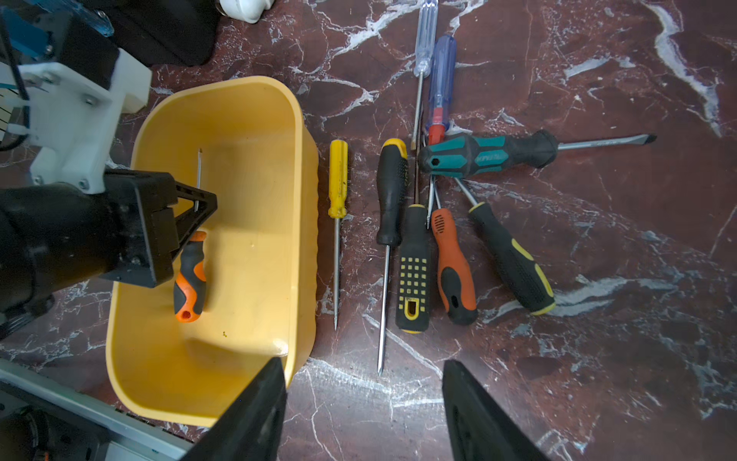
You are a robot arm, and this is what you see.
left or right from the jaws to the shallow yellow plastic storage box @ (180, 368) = left
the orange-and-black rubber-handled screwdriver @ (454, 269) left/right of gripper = right
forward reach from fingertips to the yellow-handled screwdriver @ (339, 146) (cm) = 18.2
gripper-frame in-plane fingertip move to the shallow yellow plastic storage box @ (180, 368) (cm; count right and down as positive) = (-16.0, 11.7)
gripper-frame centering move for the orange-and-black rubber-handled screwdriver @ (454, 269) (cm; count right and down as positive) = (6.8, 2.6)
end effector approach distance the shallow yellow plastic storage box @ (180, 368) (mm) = 87
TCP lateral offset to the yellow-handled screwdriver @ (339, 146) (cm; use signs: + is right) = -2.3
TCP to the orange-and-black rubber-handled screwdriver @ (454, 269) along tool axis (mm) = 99
